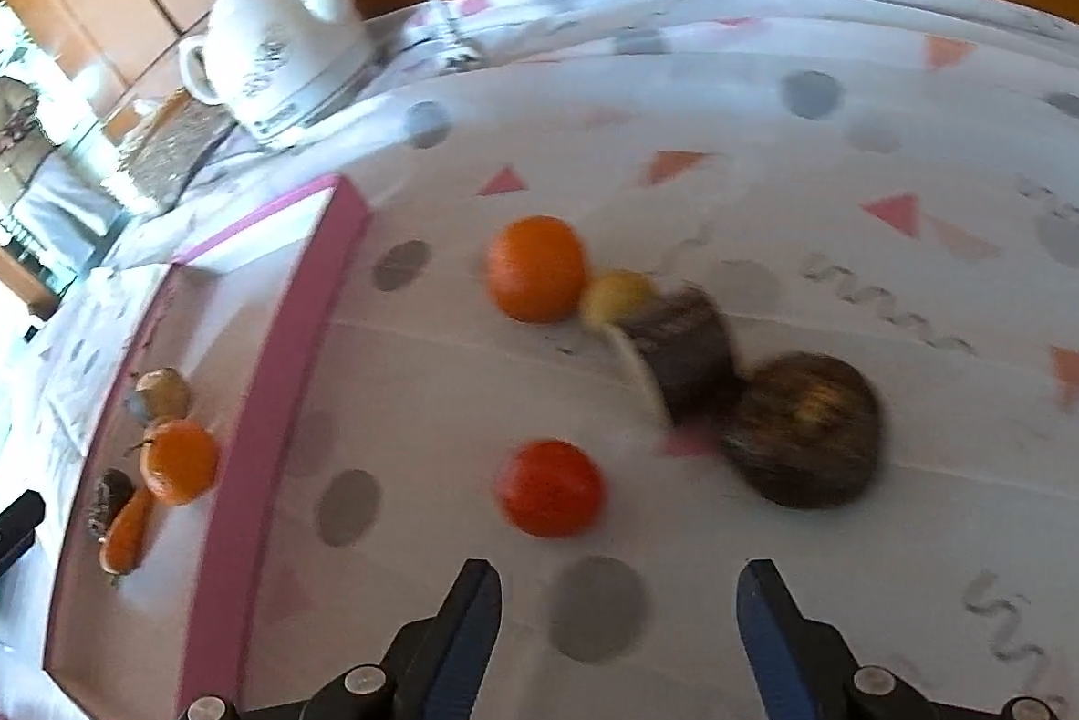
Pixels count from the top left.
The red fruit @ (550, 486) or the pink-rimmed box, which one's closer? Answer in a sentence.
The nearer one is the red fruit.
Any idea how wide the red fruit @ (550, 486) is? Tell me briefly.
3.0 cm wide.
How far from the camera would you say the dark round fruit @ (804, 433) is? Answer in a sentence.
The depth is 14.0 cm.
